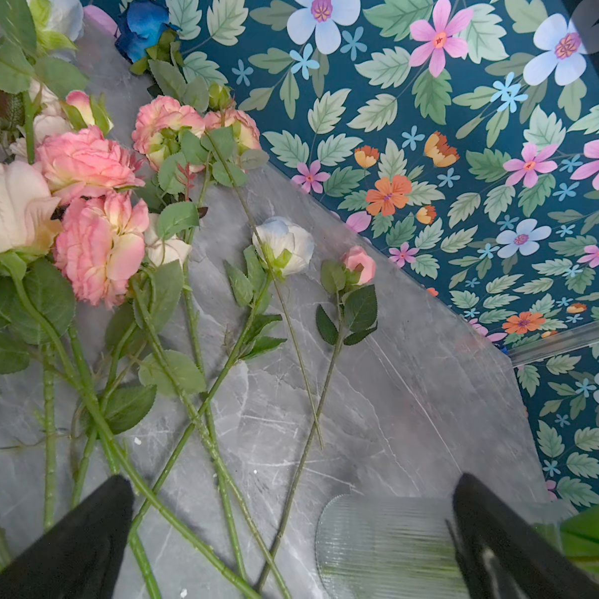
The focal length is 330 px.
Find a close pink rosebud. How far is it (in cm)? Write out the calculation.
Location: (359, 263)
Edge pixels: (349, 250), (371, 279)
Apparent span = sqrt((371 - 349)**2 + (279 - 250)**2) = 36 px
True span ~ 5.3 cm
Depth = focal length * true span / apparent span = 330 * 5.3 / 36 = 48.6 cm
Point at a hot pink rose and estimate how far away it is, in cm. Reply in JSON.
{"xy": [166, 117], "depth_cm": 33.6}
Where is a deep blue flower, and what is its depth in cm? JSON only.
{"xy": [143, 21], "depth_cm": 36.1}
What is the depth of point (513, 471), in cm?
62.4
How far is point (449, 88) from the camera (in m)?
0.442
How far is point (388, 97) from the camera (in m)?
0.457
